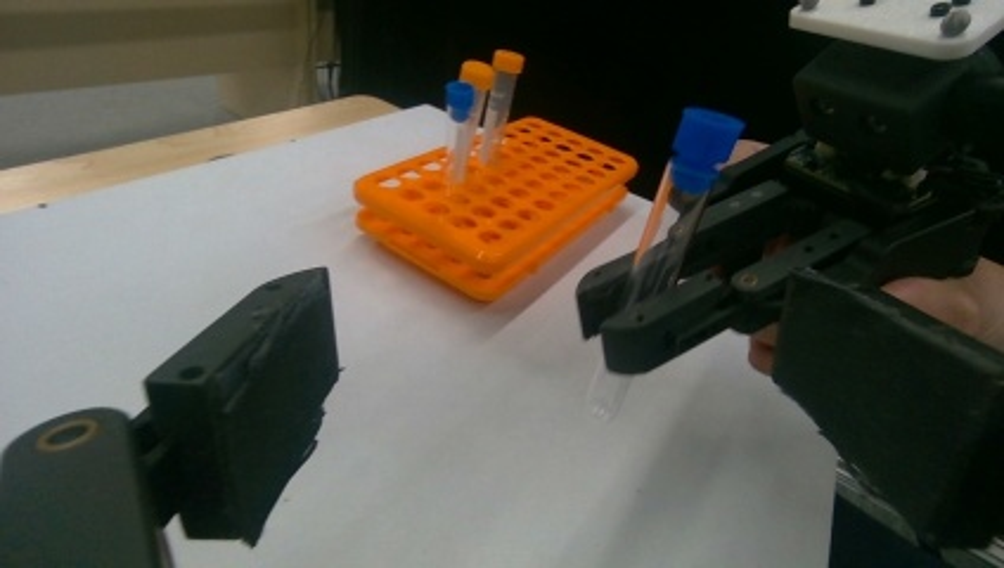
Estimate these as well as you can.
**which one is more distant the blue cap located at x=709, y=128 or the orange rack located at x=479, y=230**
The orange rack.

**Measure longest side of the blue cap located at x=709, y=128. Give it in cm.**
Approx. 2.2 cm.

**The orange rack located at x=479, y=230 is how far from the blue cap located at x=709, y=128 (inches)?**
Approx. 8.0 in.

